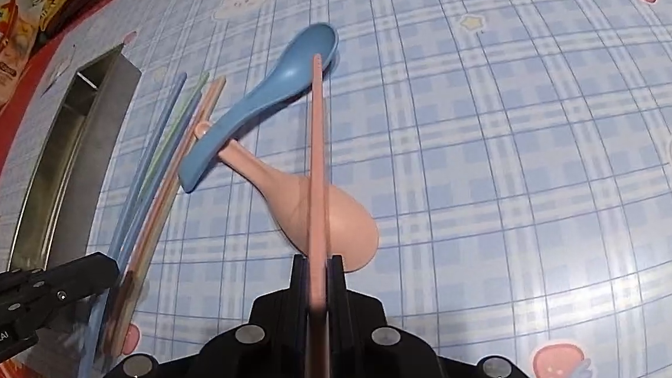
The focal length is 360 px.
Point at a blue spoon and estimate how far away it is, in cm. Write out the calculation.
Location: (289, 78)
Edge pixels: (183, 188), (333, 29)
Apparent size = sqrt((333 - 183)**2 + (188 - 29)**2) = 219 px
Actual size ~ 14.6 cm
Distance from the camera = focal length * actual size / apparent size = 360 * 14.6 / 219 = 24.0 cm
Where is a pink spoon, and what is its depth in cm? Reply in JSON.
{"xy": [351, 230], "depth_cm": 17.3}
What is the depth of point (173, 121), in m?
0.285
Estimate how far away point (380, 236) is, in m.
0.177
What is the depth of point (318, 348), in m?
0.108
